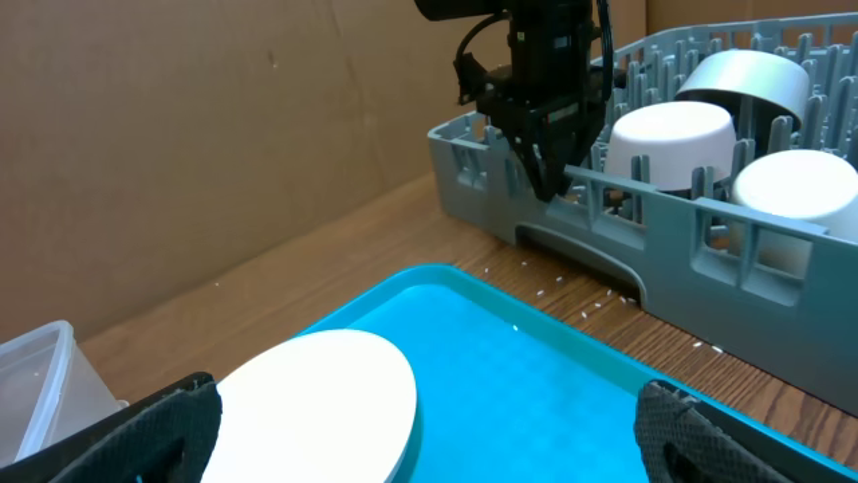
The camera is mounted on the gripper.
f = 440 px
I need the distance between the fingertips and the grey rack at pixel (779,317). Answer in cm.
26.5
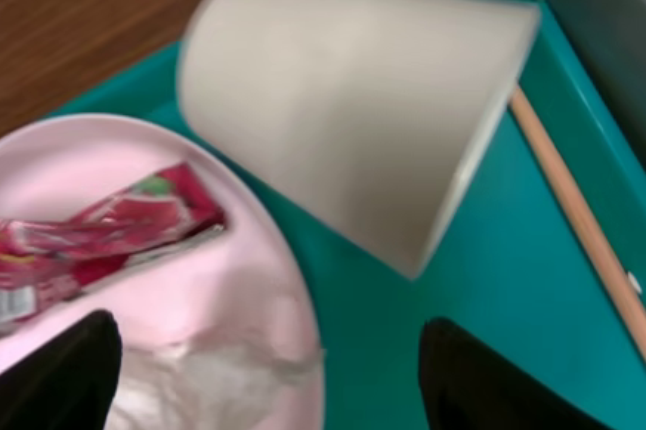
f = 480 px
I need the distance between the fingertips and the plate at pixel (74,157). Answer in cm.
13.2
